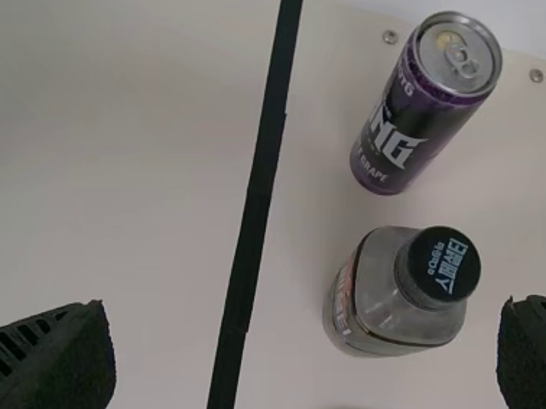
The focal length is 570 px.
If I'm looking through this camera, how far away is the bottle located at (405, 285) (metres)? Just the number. 0.27
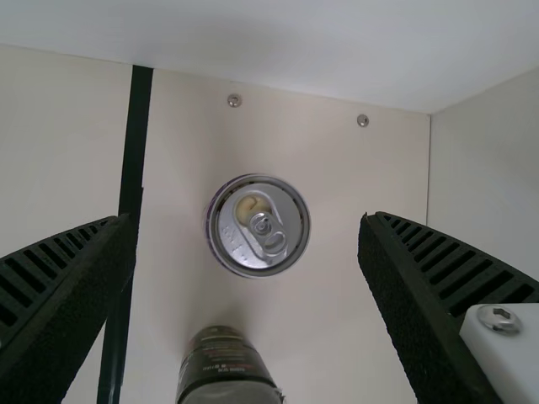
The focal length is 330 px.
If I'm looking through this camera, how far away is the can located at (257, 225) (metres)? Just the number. 0.17
